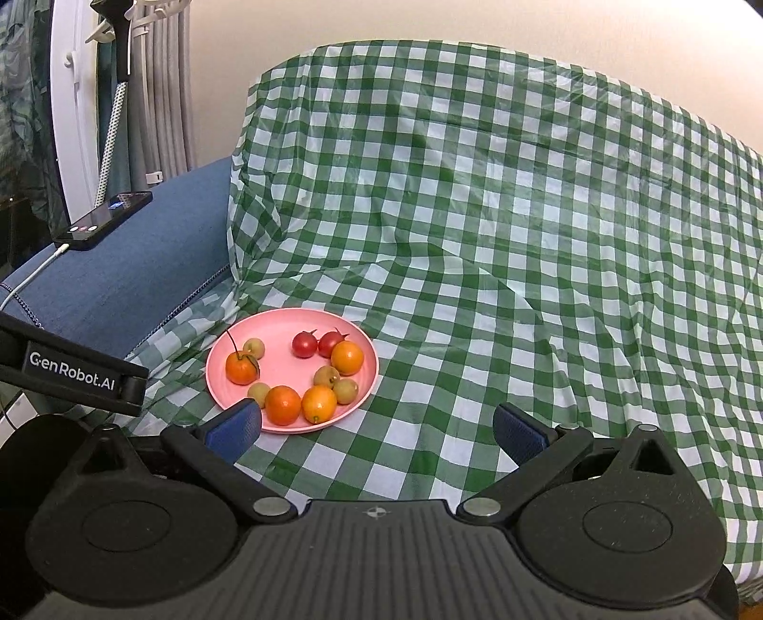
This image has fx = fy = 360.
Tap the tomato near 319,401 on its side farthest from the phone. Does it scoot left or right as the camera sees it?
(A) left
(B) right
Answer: A
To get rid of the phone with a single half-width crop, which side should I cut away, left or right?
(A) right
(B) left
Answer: B
